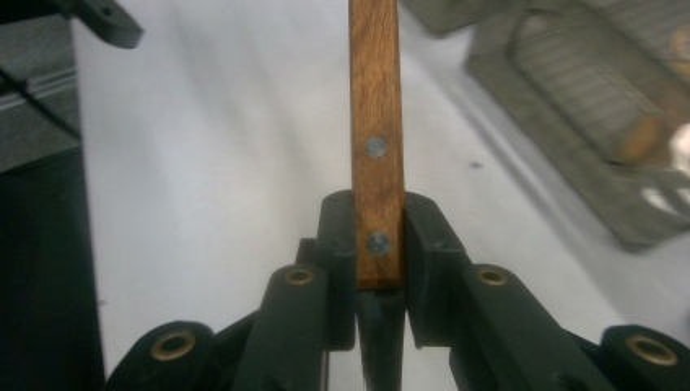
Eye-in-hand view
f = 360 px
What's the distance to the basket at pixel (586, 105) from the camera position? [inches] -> 6.3 inches, roughly.
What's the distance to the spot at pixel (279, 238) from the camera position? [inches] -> 7.1 inches, roughly.
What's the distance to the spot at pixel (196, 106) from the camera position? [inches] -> 8.8 inches, roughly.
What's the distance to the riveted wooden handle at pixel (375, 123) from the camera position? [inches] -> 3.5 inches, roughly.
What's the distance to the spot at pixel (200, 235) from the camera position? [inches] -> 7.2 inches, roughly.
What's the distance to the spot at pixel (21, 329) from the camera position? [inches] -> 7.1 inches, roughly.
